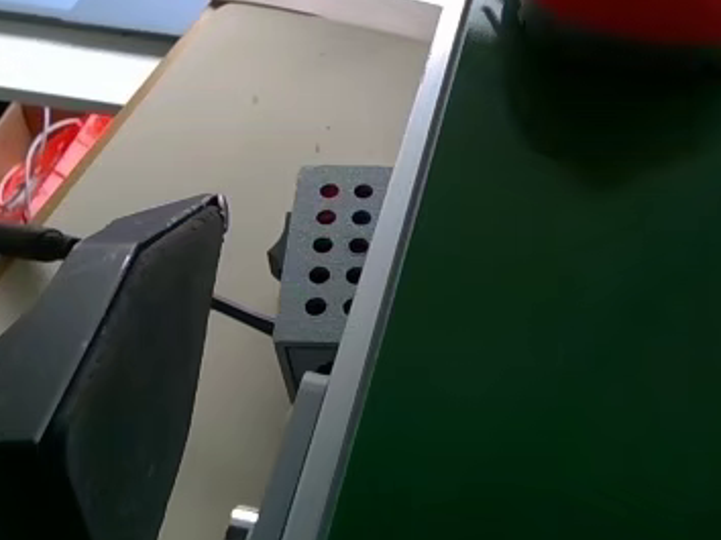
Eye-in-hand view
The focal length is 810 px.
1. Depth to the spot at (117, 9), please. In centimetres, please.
46.7
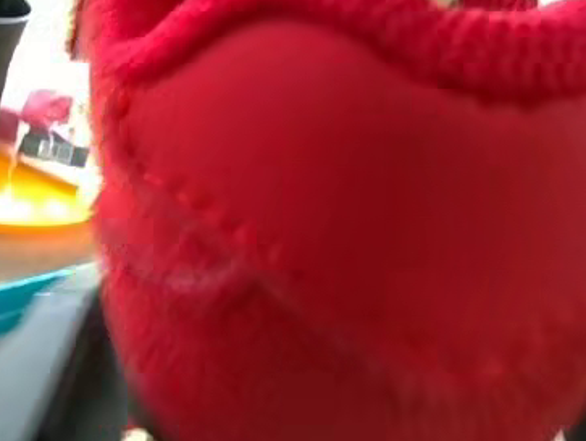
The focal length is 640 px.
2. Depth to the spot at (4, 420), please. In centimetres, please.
6.2
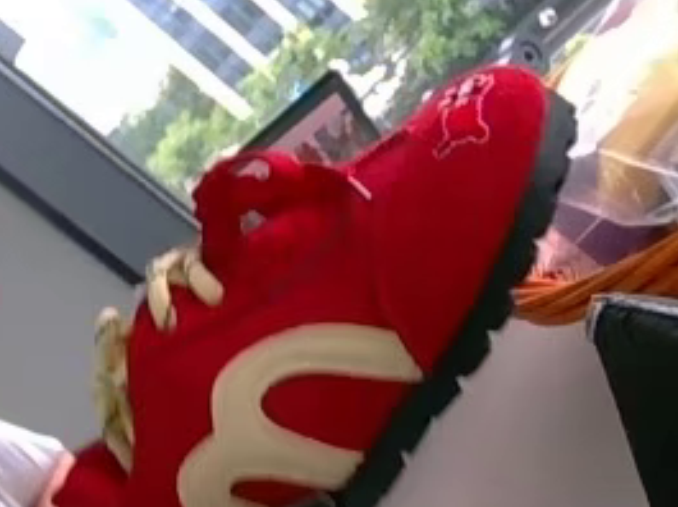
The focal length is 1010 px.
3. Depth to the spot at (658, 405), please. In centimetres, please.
9.5
